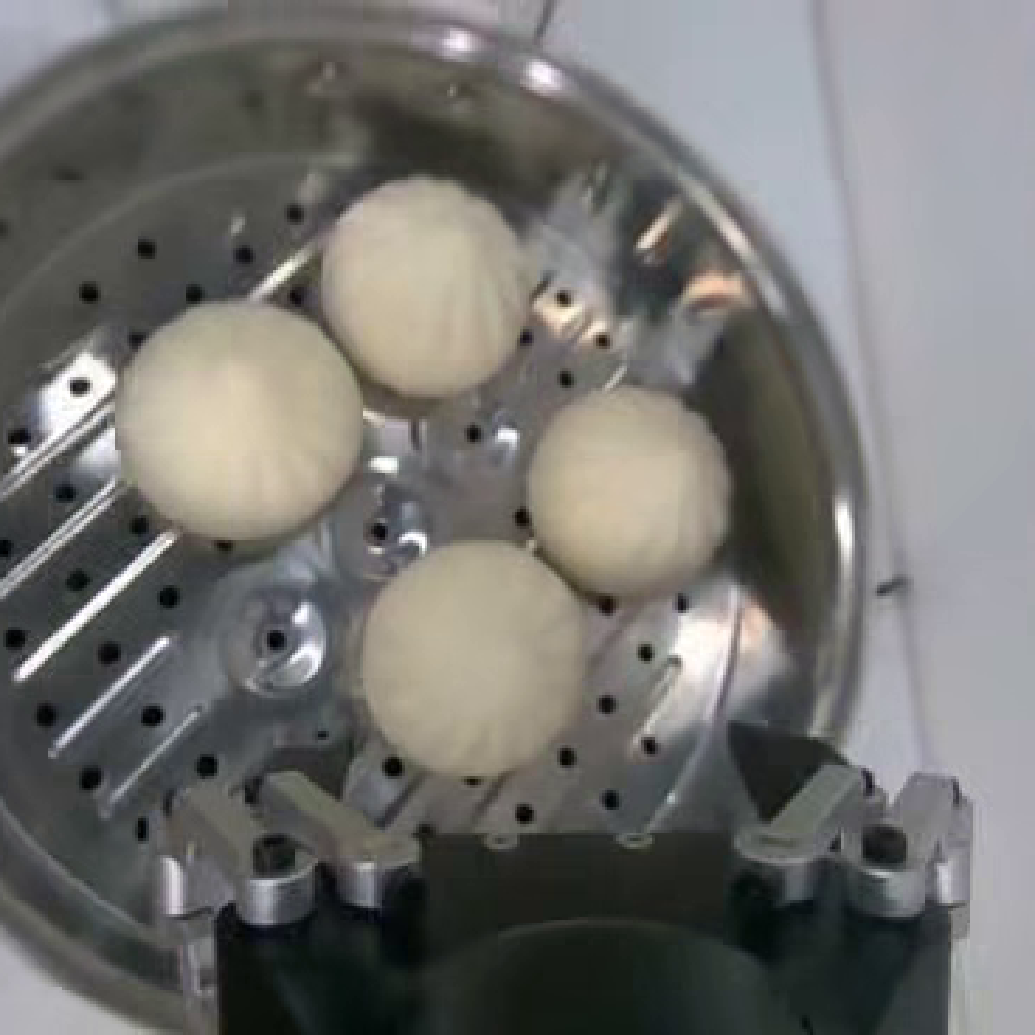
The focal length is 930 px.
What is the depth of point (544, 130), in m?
0.318
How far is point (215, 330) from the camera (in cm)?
27.6
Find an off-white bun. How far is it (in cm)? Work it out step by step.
Location: (237, 397)
Endpoints: (116, 420), (358, 420)
Apparent size = 358 - 116 = 242 px
Real size ≈ 7.1 cm
Distance = focal length * real size / apparent size = 930 * 7.1 / 242 = 27.3 cm
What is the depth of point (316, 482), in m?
0.283
